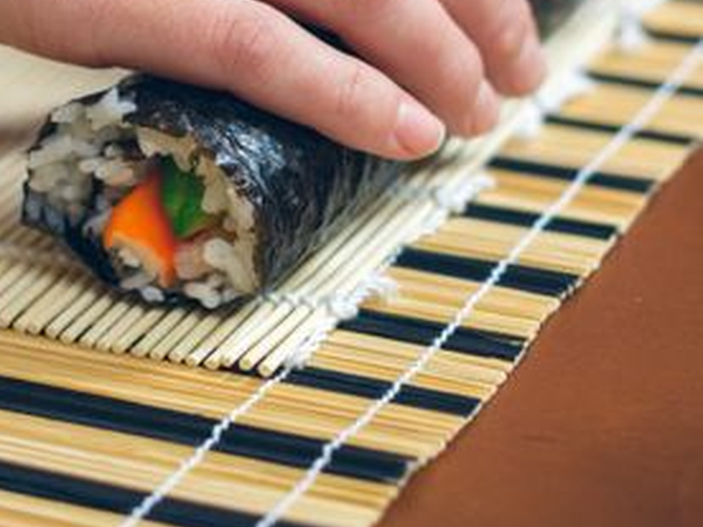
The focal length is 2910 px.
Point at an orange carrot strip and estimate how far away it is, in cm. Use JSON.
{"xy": [143, 230], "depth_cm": 57.1}
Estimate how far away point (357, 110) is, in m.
0.577
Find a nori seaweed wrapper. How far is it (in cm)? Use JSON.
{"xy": [294, 151], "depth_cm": 57.5}
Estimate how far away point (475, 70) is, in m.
0.606
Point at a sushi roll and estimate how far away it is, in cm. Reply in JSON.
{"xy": [222, 169], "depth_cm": 56.1}
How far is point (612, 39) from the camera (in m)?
0.701
